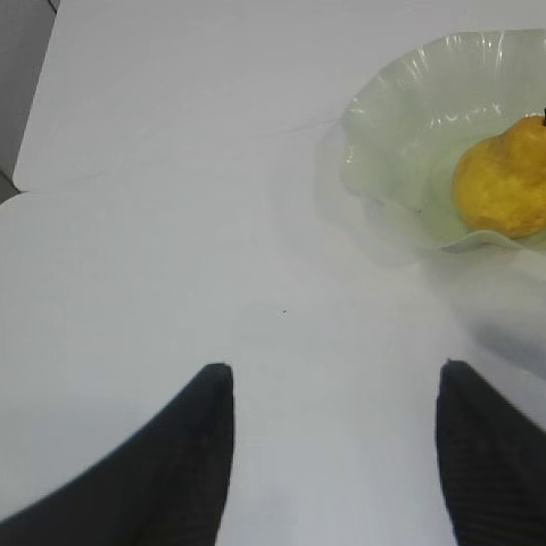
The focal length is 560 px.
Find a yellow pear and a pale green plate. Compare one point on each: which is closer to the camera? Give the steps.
Yellow pear: at (511, 182), depth ≈ 34.6 cm
Pale green plate: at (457, 90), depth ≈ 46.1 cm
Depths: 34.6 < 46.1
Answer: yellow pear
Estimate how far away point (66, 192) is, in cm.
50.9
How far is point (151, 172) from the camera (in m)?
0.505
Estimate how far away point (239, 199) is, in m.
0.464
